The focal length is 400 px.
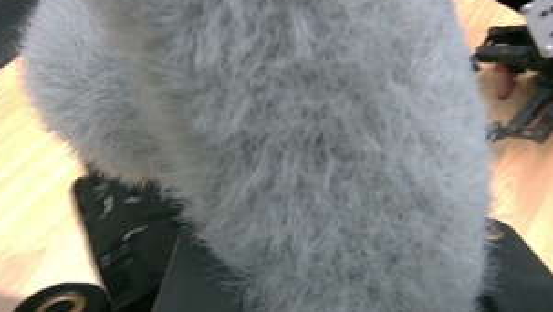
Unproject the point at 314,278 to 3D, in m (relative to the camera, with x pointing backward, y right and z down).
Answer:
(-0.060, 0.006, 0.019)

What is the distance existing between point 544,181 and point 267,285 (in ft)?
1.404

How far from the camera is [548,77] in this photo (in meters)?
0.343

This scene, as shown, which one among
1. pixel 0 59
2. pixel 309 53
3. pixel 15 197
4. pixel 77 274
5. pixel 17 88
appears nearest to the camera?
pixel 309 53

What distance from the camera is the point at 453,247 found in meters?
0.059

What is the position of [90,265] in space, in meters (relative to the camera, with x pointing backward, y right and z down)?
(-0.335, -0.155, 0.092)

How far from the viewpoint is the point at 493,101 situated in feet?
1.404

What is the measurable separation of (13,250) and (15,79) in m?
0.186

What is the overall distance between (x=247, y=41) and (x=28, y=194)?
0.379 m

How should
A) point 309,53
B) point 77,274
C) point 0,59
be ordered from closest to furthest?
point 309,53 < point 77,274 < point 0,59

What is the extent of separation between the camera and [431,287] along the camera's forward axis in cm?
5.8

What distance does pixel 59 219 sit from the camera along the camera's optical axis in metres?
0.353

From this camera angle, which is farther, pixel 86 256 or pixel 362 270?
pixel 86 256

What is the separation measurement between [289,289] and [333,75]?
0.033 meters

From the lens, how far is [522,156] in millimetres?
402

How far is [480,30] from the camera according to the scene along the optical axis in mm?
481

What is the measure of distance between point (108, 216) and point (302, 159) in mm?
324

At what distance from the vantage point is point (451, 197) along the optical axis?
0.059m

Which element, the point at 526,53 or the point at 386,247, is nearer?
the point at 386,247

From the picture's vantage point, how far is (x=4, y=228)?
347 millimetres

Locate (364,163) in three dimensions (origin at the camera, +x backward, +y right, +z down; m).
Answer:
(-0.057, 0.013, 0.001)

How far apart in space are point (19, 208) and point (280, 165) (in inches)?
14.82

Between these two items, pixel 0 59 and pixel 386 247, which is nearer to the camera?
pixel 386 247
